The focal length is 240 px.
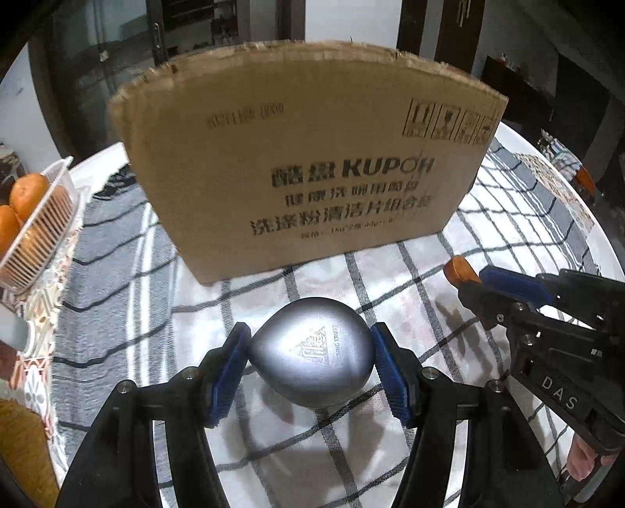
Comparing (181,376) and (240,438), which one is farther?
(240,438)

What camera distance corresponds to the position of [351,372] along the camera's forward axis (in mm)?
90

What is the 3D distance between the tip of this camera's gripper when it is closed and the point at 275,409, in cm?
6.0

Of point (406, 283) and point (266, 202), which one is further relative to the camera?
point (406, 283)

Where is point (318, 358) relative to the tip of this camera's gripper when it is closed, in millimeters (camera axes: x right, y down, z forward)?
(4, 3, -38)

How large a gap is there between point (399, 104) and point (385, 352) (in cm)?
11.4

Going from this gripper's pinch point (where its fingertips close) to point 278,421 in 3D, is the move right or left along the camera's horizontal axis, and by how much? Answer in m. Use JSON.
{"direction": "left", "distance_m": 0.019}

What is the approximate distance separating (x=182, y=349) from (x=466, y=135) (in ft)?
0.786

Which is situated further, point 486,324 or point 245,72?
point 486,324

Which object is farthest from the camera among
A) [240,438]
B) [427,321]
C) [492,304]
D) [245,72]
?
[427,321]

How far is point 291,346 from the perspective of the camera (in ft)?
0.313

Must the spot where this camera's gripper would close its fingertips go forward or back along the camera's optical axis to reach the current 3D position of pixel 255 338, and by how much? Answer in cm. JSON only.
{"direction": "back", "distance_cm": 2.7}

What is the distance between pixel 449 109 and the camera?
0.095m

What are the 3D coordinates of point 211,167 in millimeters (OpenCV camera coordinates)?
(-45, -45, 97)

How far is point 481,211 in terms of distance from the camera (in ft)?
0.785

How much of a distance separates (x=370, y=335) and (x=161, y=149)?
0.124 meters

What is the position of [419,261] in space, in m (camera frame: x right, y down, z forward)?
(0.097, -0.004, 0.196)

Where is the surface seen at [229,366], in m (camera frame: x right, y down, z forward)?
(-0.030, 0.038, 0.082)

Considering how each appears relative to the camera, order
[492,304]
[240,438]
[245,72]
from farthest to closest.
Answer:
[240,438], [492,304], [245,72]

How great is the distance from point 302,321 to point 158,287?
14.6 centimetres

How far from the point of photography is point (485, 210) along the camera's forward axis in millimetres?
241

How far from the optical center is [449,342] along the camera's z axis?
0.155m

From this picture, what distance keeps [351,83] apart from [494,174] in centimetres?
38.1

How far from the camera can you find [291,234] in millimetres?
154

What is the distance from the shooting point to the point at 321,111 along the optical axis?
0.088 m

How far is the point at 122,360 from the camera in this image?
13.8 cm

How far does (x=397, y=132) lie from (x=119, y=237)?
0.919ft
